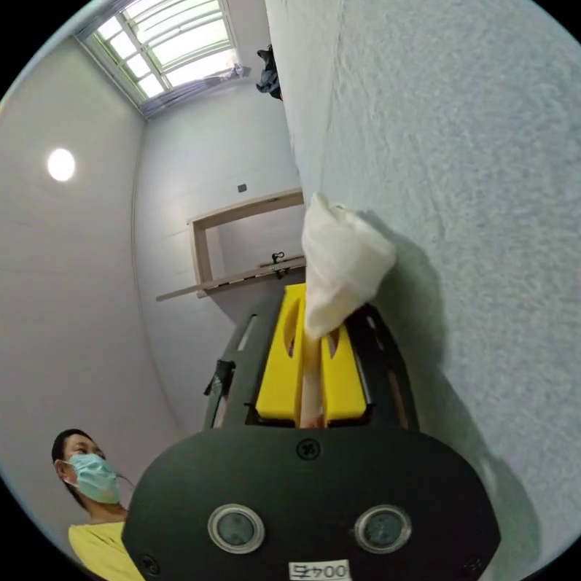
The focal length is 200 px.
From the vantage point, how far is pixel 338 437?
1.78 inches

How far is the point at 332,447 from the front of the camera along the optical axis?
0.142 feet

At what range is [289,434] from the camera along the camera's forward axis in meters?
0.048

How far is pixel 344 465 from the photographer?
0.039 m

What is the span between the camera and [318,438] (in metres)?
0.046
